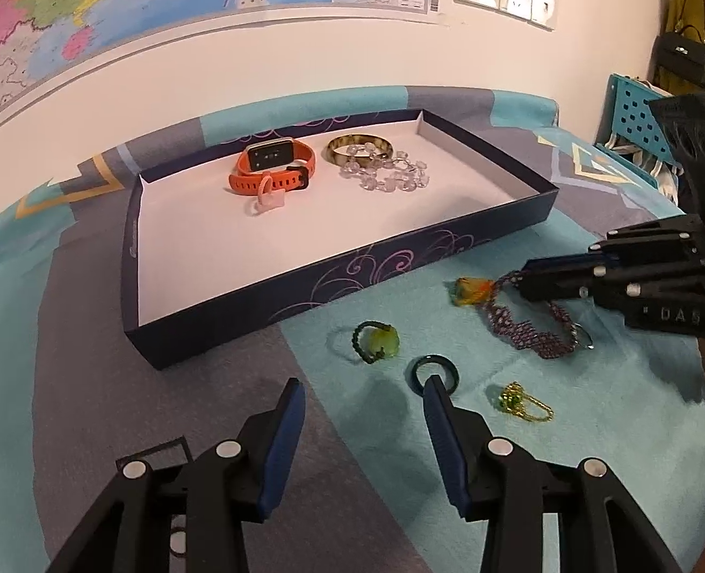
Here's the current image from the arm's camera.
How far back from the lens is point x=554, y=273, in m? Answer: That's 0.152 m.
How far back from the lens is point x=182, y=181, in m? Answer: That's 0.251 m.
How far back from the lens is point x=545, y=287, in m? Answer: That's 0.159 m.
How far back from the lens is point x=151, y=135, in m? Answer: That's 0.267 m.
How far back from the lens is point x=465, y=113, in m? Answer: That's 0.421 m.
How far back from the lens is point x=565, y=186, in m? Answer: That's 0.282 m.
